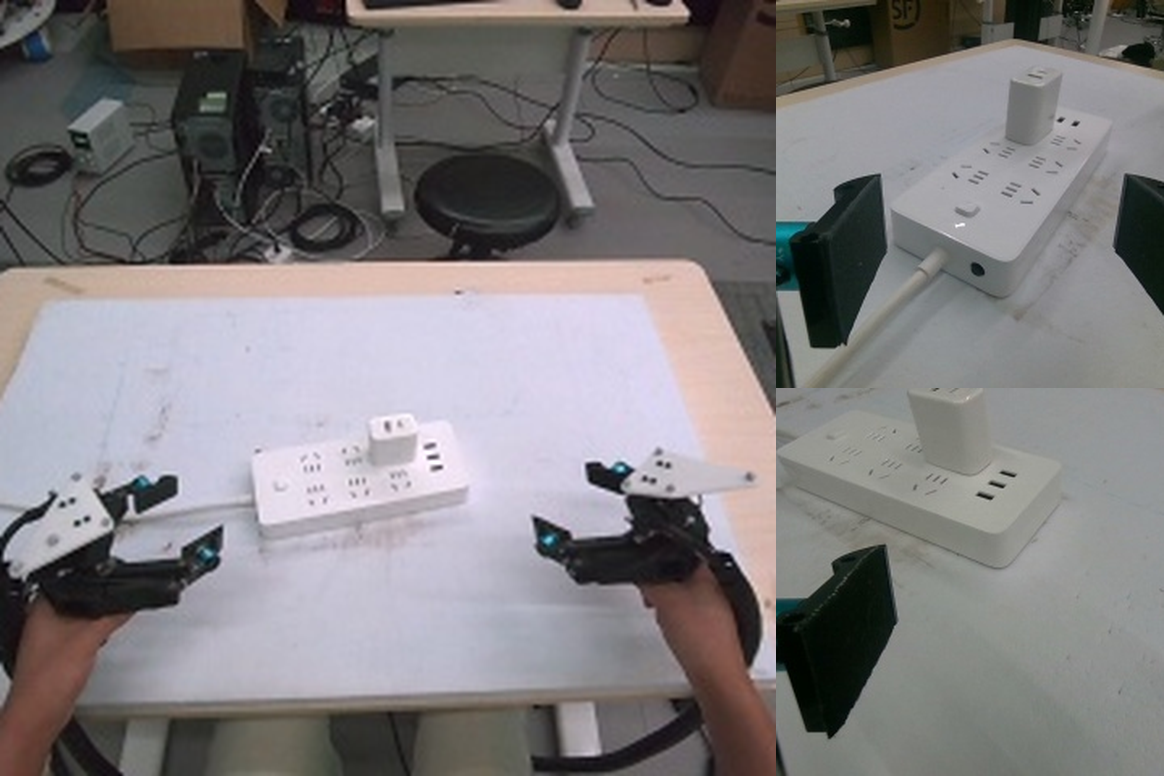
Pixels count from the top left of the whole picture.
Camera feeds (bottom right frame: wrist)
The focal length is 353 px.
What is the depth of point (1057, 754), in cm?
14.9
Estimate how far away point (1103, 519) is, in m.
0.25
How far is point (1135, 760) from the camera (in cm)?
14.6
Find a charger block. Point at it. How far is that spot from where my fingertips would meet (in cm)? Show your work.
Where the fingertips would meet: pixel (1037, 602), depth ≈ 11.2 cm
Charger block: pixel (951, 425), depth ≈ 21.5 cm
Forward = object depth - fingertip depth = 21.5 - 11.2 = 10.3 cm
Right of the fingertips ≈ -4.5 cm
Down from the fingertips ≈ -10.2 cm
Straight-line distance = sqrt(forward^2 + right^2 + down^2) = sqrt(10.3^2 + (-4.5)^2 + (-10.2)^2) = 15.2 cm
